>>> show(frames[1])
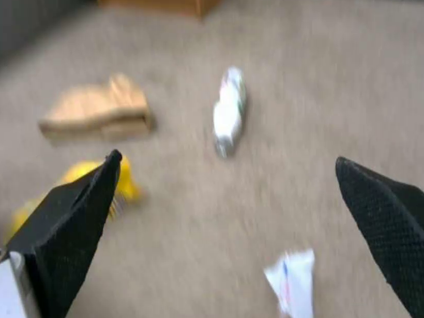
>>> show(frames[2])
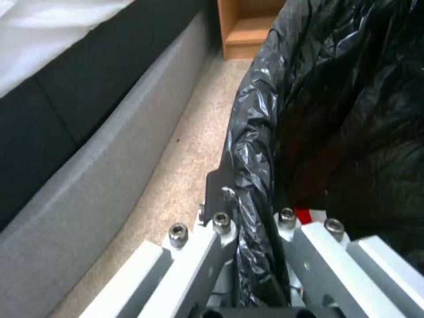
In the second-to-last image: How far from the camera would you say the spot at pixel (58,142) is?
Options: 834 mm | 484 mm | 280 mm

484 mm

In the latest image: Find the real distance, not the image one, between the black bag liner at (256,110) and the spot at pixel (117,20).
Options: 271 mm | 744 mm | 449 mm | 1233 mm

449 mm

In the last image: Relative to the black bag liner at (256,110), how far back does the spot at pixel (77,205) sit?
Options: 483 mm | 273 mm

273 mm

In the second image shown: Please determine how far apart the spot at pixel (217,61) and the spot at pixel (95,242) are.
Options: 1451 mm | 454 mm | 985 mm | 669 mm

669 mm

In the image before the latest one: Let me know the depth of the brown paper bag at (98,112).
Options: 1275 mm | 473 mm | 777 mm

473 mm

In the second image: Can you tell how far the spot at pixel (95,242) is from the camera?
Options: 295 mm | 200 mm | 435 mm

435 mm

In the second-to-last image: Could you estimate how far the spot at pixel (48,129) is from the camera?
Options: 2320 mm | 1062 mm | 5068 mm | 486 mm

486 mm

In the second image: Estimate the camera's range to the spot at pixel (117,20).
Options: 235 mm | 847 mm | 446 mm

446 mm

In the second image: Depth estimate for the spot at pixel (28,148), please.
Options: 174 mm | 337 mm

337 mm

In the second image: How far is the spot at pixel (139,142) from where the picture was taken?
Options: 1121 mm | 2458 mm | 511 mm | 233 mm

511 mm

